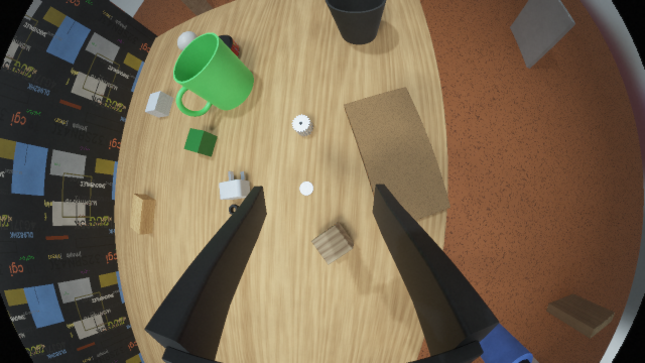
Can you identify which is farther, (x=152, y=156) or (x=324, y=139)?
(x=152, y=156)

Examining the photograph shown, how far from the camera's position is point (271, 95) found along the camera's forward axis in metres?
0.319

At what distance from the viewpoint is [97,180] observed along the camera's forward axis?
339 millimetres

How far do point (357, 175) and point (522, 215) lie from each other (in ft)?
4.405

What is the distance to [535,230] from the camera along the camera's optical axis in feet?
2.771

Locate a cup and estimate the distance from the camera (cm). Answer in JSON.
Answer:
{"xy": [357, 22], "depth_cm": 23.7}

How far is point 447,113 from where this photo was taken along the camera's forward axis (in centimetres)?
102.9

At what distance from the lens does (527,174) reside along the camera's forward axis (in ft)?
2.922

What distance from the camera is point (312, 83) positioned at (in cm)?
30.7

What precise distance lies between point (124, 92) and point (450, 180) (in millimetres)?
1439

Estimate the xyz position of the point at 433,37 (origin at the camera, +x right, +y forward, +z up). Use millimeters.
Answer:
(758, 1072, 977)

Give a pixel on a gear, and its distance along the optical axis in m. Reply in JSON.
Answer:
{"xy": [302, 125], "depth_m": 0.279}

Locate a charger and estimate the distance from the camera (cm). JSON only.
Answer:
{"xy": [234, 188], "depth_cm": 27.8}

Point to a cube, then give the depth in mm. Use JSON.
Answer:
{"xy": [201, 142], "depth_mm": 297}

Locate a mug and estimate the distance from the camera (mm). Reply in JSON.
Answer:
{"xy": [215, 79], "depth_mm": 247}

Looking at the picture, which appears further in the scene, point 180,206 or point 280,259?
point 180,206

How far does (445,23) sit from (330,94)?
1553 mm

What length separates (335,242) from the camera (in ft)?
0.803

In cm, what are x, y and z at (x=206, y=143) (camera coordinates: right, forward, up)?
(-19.1, 30.9, 6.2)

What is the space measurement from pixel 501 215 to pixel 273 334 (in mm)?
1291

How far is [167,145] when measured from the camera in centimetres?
35.9

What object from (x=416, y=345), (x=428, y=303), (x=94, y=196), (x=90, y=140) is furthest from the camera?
(x=94, y=196)

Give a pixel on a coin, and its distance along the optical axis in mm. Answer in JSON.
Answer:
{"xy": [306, 188], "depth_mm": 293}
